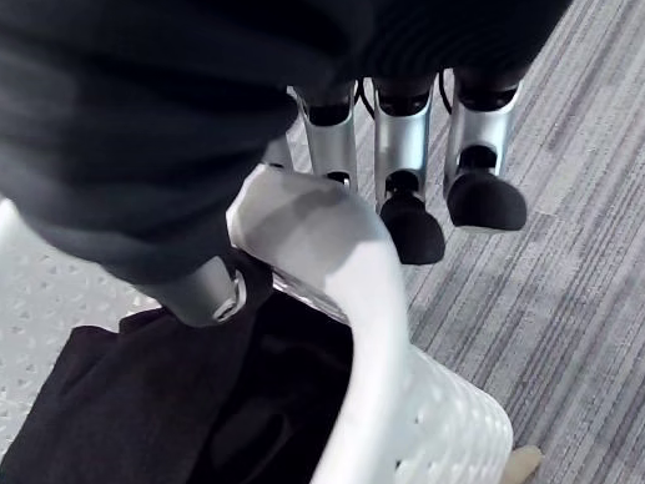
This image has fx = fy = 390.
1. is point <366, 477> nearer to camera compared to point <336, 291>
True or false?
True.
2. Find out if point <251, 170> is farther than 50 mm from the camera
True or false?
True.
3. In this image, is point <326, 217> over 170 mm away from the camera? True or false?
False.
